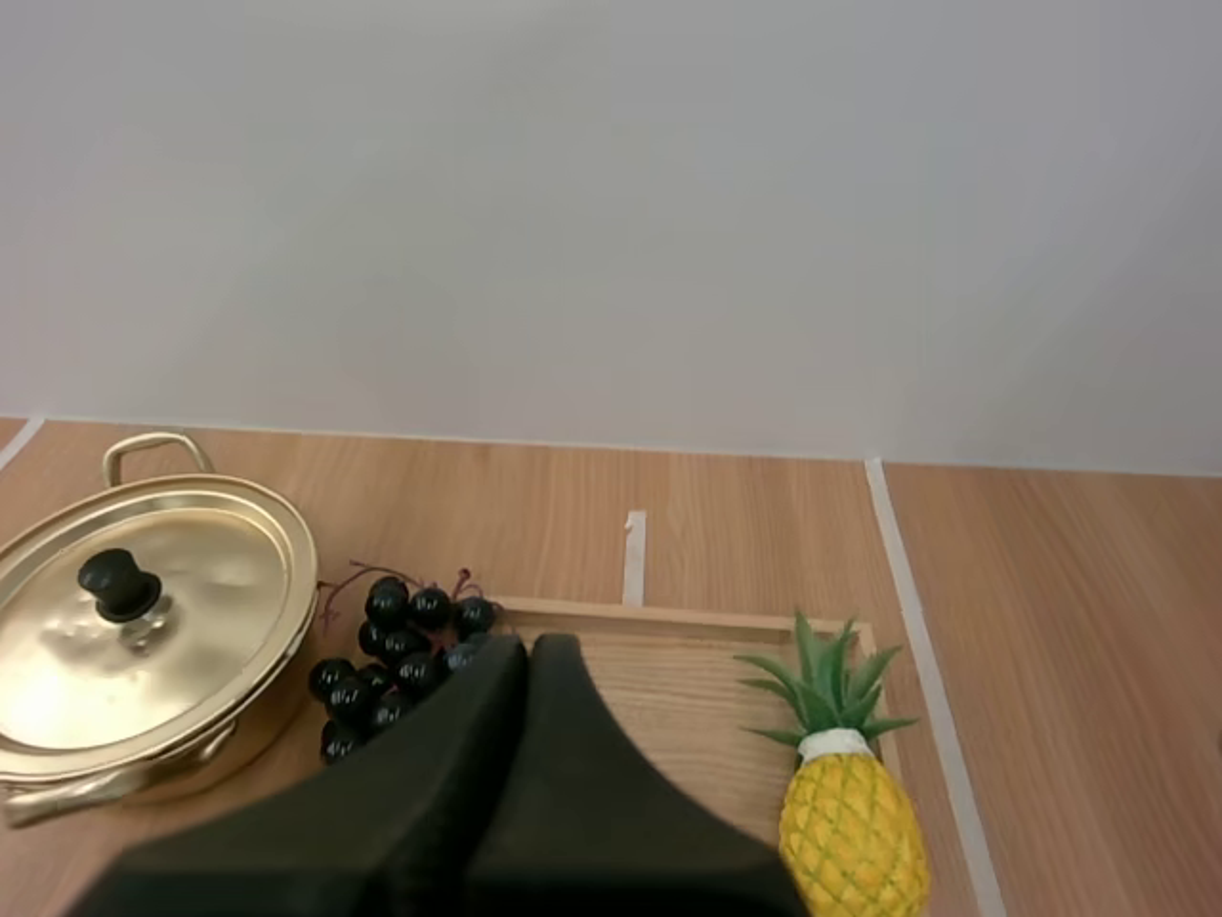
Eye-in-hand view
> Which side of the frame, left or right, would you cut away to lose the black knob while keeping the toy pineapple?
Left
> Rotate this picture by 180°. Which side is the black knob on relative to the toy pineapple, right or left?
Right
